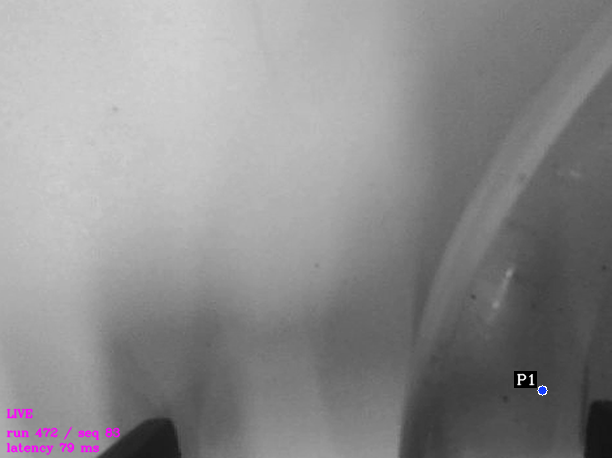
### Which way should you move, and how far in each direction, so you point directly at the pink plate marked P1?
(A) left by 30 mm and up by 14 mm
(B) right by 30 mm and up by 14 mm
(B) right by 30 mm and up by 14 mm

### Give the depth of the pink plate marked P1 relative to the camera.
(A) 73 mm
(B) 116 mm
(B) 116 mm

